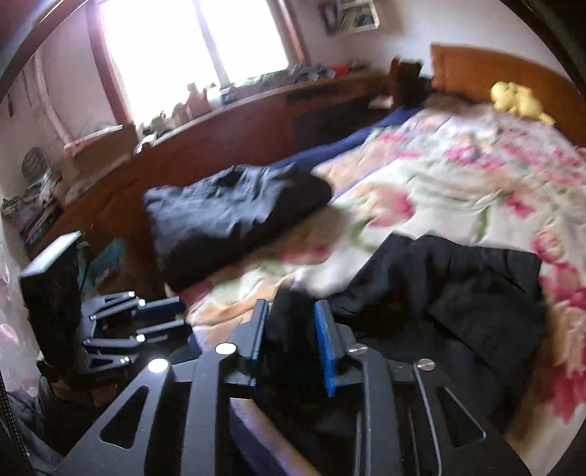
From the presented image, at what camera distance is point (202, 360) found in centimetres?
7.1

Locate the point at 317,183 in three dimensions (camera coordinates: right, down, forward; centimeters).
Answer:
(5.4, -13.4, 46.6)

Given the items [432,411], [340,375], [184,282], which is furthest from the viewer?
[184,282]

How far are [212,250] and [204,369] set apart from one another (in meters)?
0.358

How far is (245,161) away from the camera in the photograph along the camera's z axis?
108.2cm

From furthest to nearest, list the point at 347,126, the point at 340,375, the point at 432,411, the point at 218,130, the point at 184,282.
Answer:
the point at 347,126
the point at 218,130
the point at 184,282
the point at 340,375
the point at 432,411

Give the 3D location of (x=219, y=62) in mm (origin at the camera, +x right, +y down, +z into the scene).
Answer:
(-525, -1344, 1190)

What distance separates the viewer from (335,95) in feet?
4.229

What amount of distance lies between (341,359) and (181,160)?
1.043 m

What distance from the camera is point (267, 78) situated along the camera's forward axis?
140.9 centimetres

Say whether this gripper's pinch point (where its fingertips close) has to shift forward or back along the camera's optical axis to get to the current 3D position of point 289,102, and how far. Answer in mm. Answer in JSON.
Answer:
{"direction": "forward", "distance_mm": 980}

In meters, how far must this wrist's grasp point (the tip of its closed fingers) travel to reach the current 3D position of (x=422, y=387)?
0.085

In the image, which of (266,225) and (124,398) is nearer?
(124,398)

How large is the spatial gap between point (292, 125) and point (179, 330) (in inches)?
49.33

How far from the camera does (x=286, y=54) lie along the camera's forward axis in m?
1.345

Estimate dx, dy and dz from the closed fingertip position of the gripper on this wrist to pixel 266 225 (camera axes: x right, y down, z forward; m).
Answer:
(-0.048, -0.076, 0.291)

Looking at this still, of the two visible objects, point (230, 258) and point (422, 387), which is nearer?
point (422, 387)

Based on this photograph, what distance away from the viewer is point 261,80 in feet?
4.584

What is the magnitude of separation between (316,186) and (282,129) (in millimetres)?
870

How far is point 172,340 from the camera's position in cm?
22.9

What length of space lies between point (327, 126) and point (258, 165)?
23.34 inches

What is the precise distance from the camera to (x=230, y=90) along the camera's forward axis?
4.329ft

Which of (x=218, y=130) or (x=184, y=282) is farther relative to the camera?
(x=218, y=130)

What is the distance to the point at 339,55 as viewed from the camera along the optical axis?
1537mm

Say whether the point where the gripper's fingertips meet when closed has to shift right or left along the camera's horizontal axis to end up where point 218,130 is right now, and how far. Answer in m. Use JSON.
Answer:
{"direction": "left", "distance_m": 0.343}

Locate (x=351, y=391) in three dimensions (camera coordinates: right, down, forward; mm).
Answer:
(22, 53, 69)

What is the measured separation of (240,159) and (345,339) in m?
1.111
